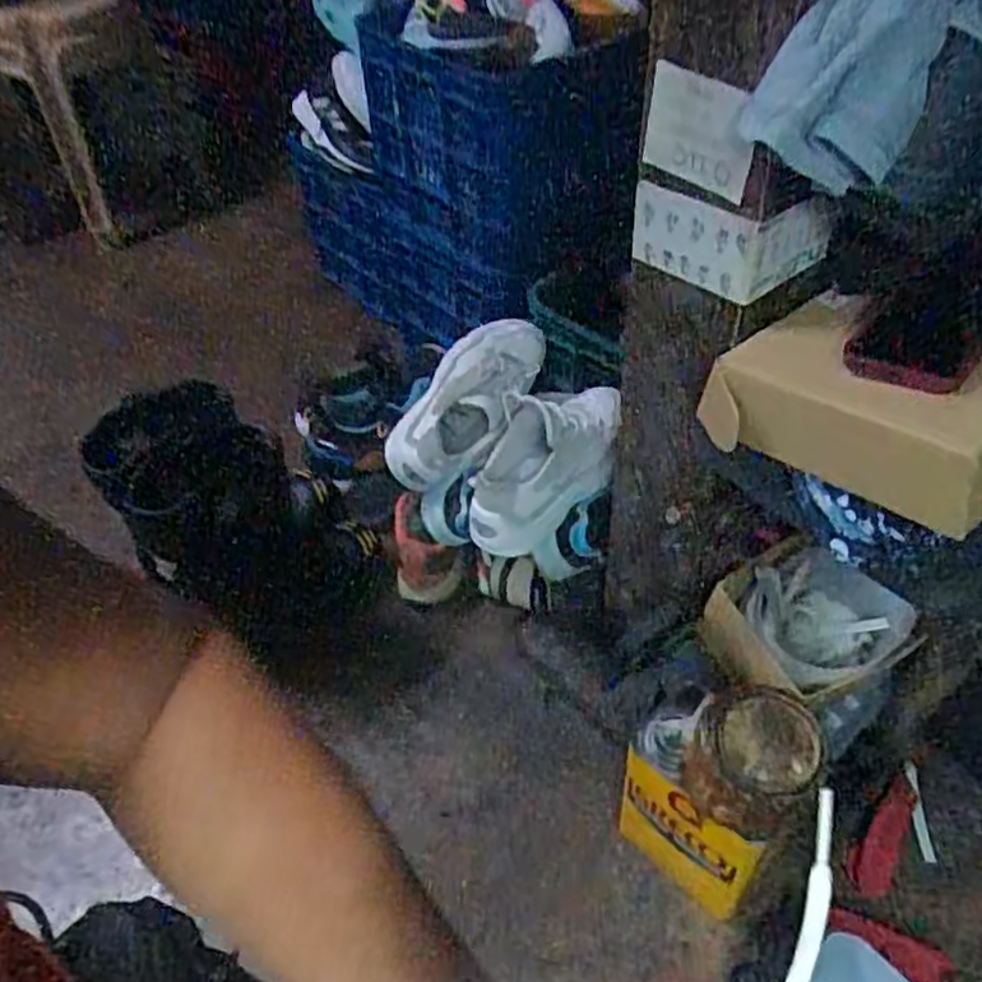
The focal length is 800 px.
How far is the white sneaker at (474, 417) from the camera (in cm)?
106.9
